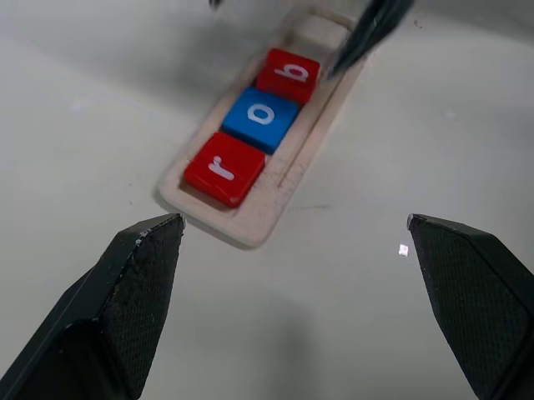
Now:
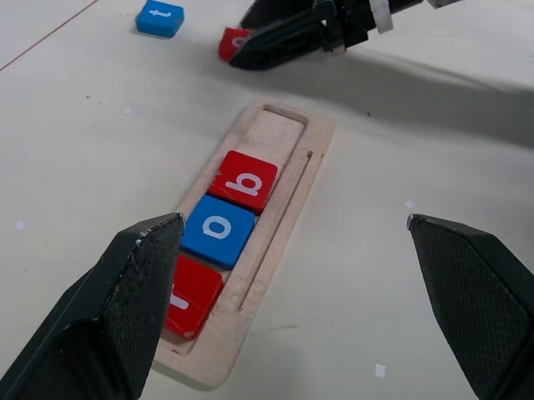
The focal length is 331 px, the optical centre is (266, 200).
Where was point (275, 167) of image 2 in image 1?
[318, 64]
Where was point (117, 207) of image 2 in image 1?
[166, 94]
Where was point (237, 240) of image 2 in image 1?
[280, 126]
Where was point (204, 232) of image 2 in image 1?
[249, 117]
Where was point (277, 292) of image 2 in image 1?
[314, 176]
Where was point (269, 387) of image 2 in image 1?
[303, 250]
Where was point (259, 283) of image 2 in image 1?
[298, 166]
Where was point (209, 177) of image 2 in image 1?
[253, 72]
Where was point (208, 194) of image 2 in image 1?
[253, 85]
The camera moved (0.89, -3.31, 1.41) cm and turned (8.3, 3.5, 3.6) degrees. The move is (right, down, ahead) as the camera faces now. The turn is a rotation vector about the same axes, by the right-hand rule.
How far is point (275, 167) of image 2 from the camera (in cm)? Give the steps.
Same point in image 1: (318, 64)
Lens distortion: small
Without the rotation = (318, 64) rotated by (-8.3, -3.5, -3.6) degrees = (289, 116)
Parallax in y = 116 - 167 = -51 px
Pixels from centre = 116 - 200 = -84 px
Depth = (focal length × move down - pixels from centre × move ahead) / parallax = (331 × (-3.31) - (-84) × 1.41) / (-51) = (-1095.61 - (-118.44)) / (-51) = -977.17 / (-51) = 19.2 cm
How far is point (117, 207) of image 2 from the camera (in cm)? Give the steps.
Same point in image 1: (166, 94)
Lens distortion: small
Without the rotation = (166, 94) rotated by (-8.3, -3.5, -3.6) degrees = (142, 150)
Parallax in y = 150 - 207 = -57 px
Pixels from centre = 150 - 200 = -50 px
Depth = (focal length × move down - pixels from centre × move ahead) / parallax = (331 × (-3.31) - (-50) × 1.41) / (-57) = (-1095.61 - (-70.5)) / (-57) = -1025.11 / (-57) = 18.0 cm
